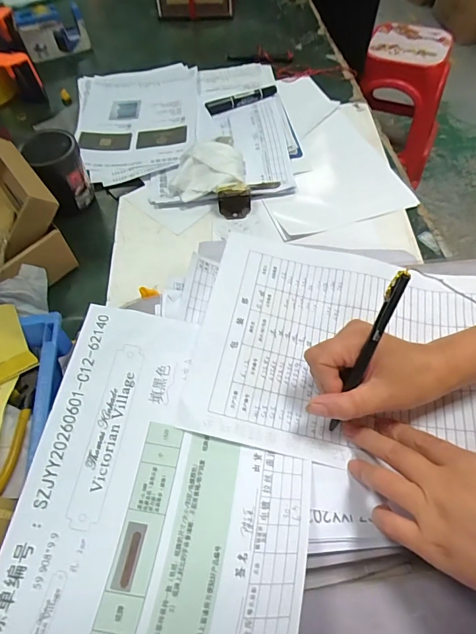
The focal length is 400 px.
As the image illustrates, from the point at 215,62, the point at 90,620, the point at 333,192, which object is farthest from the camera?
the point at 215,62

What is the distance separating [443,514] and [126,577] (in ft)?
0.69

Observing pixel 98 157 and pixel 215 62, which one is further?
pixel 215 62

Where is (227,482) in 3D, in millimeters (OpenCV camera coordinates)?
(-8, 128, 311)

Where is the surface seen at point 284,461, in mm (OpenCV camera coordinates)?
(37, 115, 320)

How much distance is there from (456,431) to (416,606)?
132mm

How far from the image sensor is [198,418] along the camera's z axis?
1.083 ft

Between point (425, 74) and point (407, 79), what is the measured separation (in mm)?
62

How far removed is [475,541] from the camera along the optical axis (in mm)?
225

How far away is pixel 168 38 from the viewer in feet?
2.96

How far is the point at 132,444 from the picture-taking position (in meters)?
0.32

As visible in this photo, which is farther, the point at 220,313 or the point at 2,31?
the point at 2,31

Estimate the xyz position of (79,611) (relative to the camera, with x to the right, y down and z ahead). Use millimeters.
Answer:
(-102, 190, 260)

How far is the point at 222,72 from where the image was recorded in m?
0.80

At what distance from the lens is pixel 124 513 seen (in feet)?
0.97

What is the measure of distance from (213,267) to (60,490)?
0.750ft

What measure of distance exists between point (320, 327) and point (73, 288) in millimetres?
337

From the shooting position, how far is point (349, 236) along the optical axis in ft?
1.82

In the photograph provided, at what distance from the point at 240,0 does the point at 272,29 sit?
190mm

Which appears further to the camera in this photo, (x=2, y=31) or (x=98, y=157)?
(x=2, y=31)

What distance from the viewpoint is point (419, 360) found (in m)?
0.32

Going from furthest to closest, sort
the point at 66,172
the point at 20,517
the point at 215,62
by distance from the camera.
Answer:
the point at 215,62 → the point at 66,172 → the point at 20,517

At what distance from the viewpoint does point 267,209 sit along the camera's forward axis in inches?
23.83
